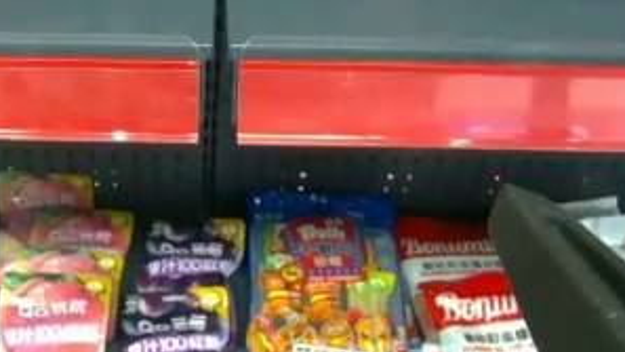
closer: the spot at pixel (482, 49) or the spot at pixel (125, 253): spot at pixel (482, 49)
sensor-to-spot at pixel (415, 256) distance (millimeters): 773
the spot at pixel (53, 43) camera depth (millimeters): 325
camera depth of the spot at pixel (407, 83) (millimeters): 350
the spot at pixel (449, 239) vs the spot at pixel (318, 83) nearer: spot at pixel (318, 83)
